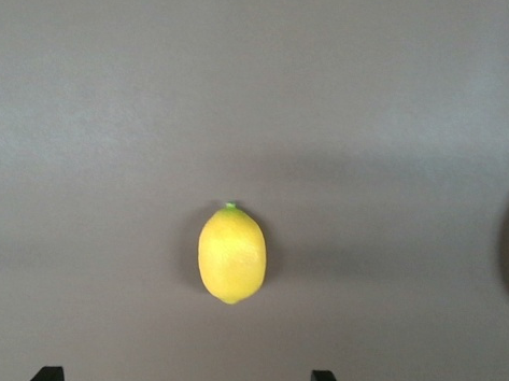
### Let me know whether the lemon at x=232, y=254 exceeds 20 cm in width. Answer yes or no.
no

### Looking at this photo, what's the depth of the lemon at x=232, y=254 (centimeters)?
about 36.3 cm

